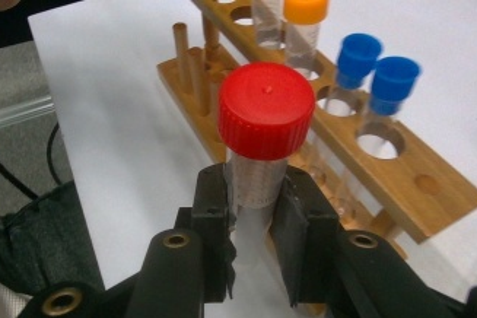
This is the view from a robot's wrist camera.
How wide is the red cap at <266, 102> where the fingers would close on it? Use cm. Answer: 1.6
So how far away from us is the wooden rack at <425, 194> in this picture? Use cm. Answer: 13.1
How far does the camera sit from the red cap at <266, 102>? Use cm. Answer: 5.4
